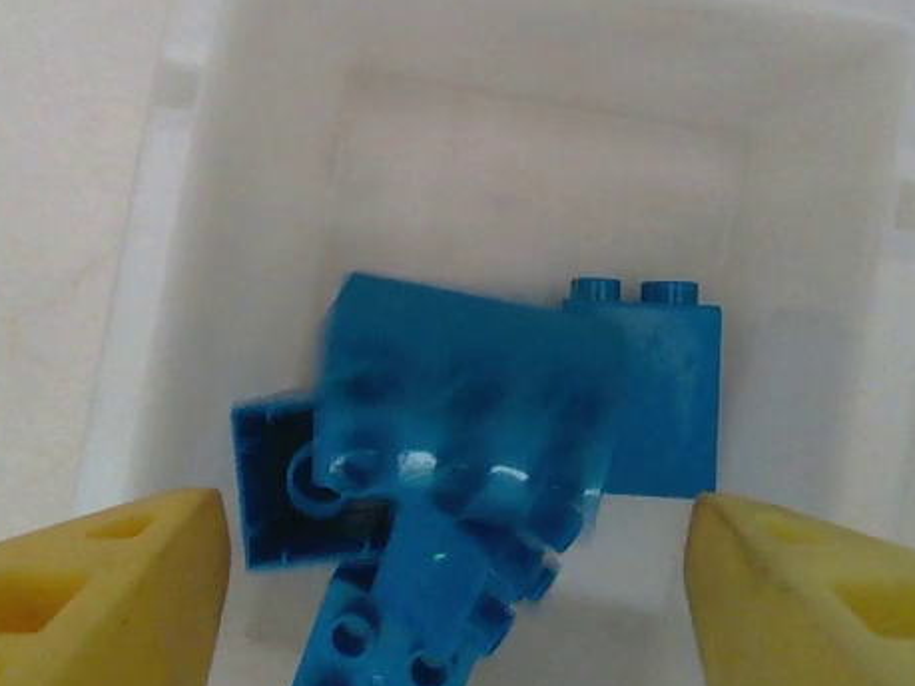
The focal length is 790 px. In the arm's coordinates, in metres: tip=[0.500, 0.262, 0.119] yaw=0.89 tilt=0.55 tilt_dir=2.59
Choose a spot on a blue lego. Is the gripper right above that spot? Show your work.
Blue lego: at (296, 519)
Where the gripper would land: (476, 468)
Gap right in the image ≈ -0.035 m
Gap up in the image ≈ -0.014 m
Image right, in the arm's axes = (cos(yaw), sin(yaw)) = (cos(0.89), sin(0.89)) = (0.629, 0.777)
Image up, in the arm's axes = (-sin(yaw), cos(yaw)) = (-0.777, 0.629)
Move = gap right · image right + gap up · image up = -0.035 · (0.629, 0.777) + (-0.014) · (-0.777, 0.629) = (-0.011, -0.036) m
Target = tip + move = (0.500, 0.262) + (-0.011, -0.036) = (0.489, 0.226) m
Length of the move = √((-0.011)² + (-0.036)²) = 0.038 m
Lined up (within 0.02 m)? 0.038 ≥ 0.02, so no
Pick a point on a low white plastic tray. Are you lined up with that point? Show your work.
Low white plastic tray: at (477, 100)
Where the gripper would land: (476, 468)
Gap right in the image ≈ -0.003 m
Gap up in the image ≈ 0.078 m
Image right, in the arm's axes = (cos(yaw), sin(yaw)) = (cos(0.89), sin(0.89)) = (0.629, 0.777)
Image up, in the arm's axes = (-sin(yaw), cos(yaw)) = (-0.777, 0.629)
Move = gap right · image right + gap up · image up = -0.003 · (0.629, 0.777) + 0.078 · (-0.777, 0.629) = (-0.062, 0.047) m
Target = tip + move = (0.500, 0.262) + (-0.062, 0.047) = (0.438, 0.309) m
Length of the move = √((-0.062)² + 0.047²) = 0.078 m
Lined up (within 0.02 m)? 0.078 ≥ 0.02, so no
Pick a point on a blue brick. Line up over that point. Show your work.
Blue brick: at (365, 677)
Where the gripper would land: (476, 468)
Gap right in the image ≈ -0.022 m
Gap up in the image ≈ -0.045 m
Image right, in the arm's axes = (cos(yaw), sin(yaw)) = (cos(0.89), sin(0.89)) = (0.629, 0.777)
Image up, in the arm's axes = (-sin(yaw), cos(yaw)) = (-0.777, 0.629)
Move = gap right · image right + gap up · image up = -0.022 · (0.629, 0.777) + (-0.045) · (-0.777, 0.629) = (0.021, -0.045) m
Target = tip + move = (0.500, 0.262) + (0.021, -0.045) = (0.521, 0.217) m
Length of the move = √(0.021² + (-0.045)²) = 0.050 m
Lined up before the move (within 0.02 m)? 0.050 ≥ 0.02, so no
